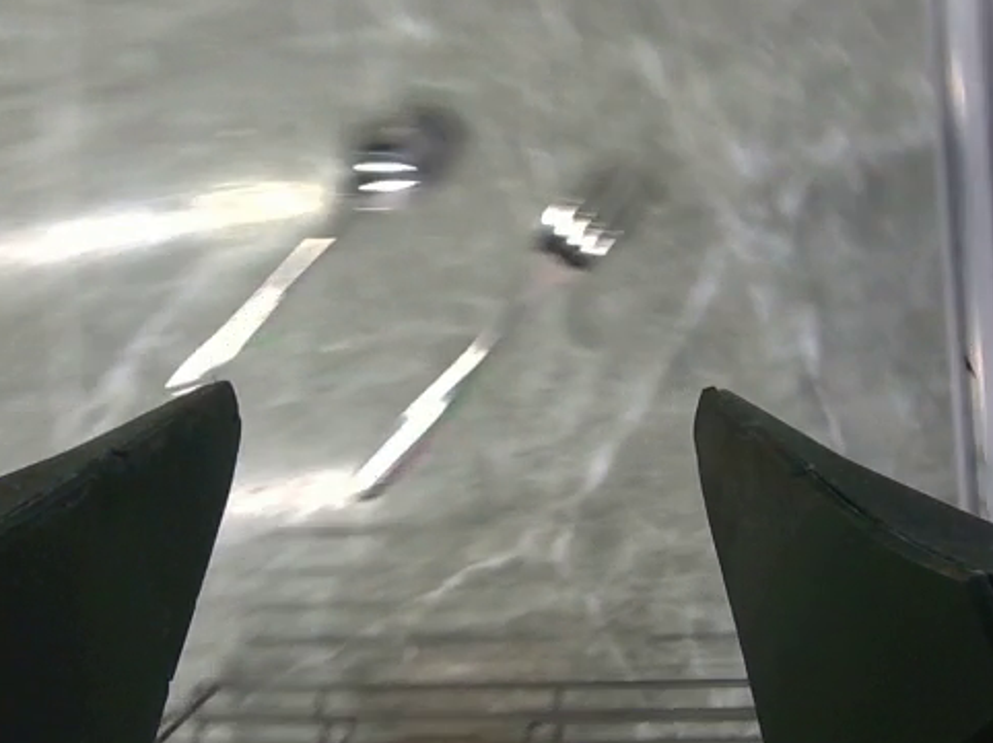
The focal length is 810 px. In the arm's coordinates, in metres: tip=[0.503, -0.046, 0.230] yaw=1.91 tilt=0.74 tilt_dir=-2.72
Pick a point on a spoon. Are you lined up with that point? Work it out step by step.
Spoon: pixel (400, 153)
Spot straight below the gripper: (517, 286)
Gap right in the picture ≈ -0.049 m
Gap up in the picture ≈ 0.057 m
Picture right, in the arm's axes = (cos(yaw), sin(yaw)) = (cos(1.91), sin(1.91)) = (-0.333, 0.943)
Picture up, in the arm's axes = (-sin(yaw), cos(yaw)) = (-0.943, -0.333)
Move = gap right × picture right + gap up × picture up = -0.049 × (-0.333, 0.943) + 0.057 × (-0.943, -0.333) = (-0.037, -0.065) m
Goal = tip + move = (0.503, -0.046) + (-0.037, -0.065) = (0.466, -0.111) m
Distance to move = √((-0.037)² + (-0.065)²) = 0.075 m
Lined up (within 0.02 m)? 0.075 ≥ 0.02, so no
